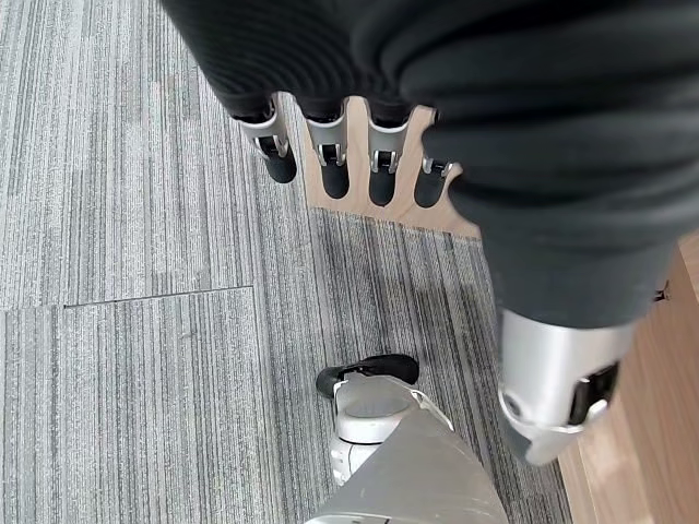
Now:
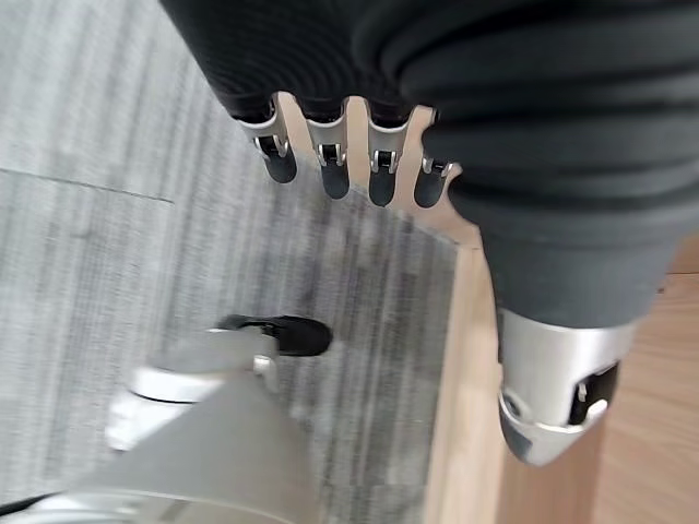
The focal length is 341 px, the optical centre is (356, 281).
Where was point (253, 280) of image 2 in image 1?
[334, 330]
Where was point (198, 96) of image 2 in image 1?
[247, 197]
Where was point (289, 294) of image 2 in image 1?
[367, 334]
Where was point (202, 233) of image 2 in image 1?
[280, 303]
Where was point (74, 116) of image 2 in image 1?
[160, 243]
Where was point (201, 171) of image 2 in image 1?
[266, 254]
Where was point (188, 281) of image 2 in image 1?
[281, 348]
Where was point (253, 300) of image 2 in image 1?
[338, 349]
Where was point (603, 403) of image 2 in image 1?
on the gripper
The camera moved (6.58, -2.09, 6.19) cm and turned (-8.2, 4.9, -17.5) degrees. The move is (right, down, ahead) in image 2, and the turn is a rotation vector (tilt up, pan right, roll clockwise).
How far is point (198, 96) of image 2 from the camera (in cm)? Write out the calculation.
Same point in image 1: (247, 197)
Lens distortion: small
With the camera's turn undone = (247, 197) rotated by (8.2, -4.9, 17.5) degrees = (248, 104)
Disparity in x = 248 - 198 = 50 px
Pixels from centre = 248 - 356 = -108 px
Depth = (focal length · move right - pixels from centre · move ahead) / disparity = (341 · 6.58 - (-108) · 6.19) / 50 = (2243.78 - (-668.52)) / 50 = 2912.3 / 50 = 58.2 cm
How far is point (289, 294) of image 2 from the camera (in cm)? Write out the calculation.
Same point in image 1: (367, 334)
Lens distortion: small
With the camera's turn undone = (367, 334) rotated by (8.2, -4.9, 17.5) degrees = (329, 282)
Disparity in x = 329 - 289 = 40 px
Pixels from centre = 329 - 356 = -27 px
Depth = (focal length · move right - pixels from centre · move ahead) / disparity = (341 · 6.58 - (-27) · 6.19) / 40 = (2243.78 - (-167.13)) / 40 = 2410.91 / 40 = 60.3 cm
